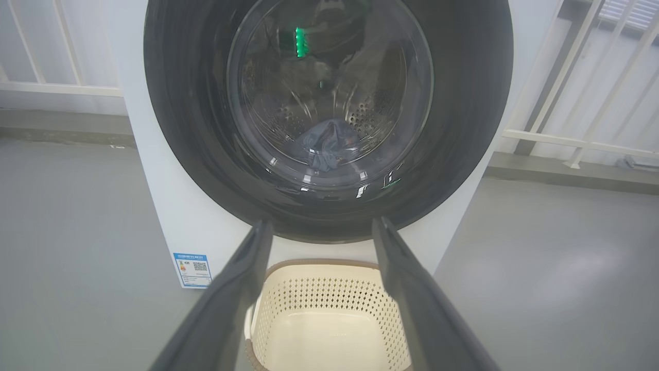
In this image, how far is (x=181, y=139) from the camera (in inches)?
13.99

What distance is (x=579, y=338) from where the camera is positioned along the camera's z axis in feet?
1.97

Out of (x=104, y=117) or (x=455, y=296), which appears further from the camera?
(x=104, y=117)

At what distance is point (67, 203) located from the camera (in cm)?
78.6

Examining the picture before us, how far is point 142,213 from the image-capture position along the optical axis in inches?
31.17

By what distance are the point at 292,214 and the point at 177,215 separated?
219 mm

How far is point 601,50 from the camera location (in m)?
1.20

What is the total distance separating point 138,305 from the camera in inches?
21.36

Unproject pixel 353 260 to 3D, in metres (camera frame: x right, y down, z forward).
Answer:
(0.048, 0.137, 0.550)

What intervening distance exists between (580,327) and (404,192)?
0.67 m

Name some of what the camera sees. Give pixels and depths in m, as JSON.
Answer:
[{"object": "door", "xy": [463, 129], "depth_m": 0.362}, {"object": "basket", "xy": [330, 301], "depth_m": 0.580}]

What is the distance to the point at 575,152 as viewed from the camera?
1.51m

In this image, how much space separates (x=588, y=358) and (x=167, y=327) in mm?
954

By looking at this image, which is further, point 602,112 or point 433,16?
point 602,112

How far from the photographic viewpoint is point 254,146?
41.8cm

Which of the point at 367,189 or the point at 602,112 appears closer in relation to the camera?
the point at 367,189

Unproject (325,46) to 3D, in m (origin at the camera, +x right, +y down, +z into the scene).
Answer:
(-0.008, -0.207, 0.340)

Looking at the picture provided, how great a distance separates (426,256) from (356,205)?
241 mm
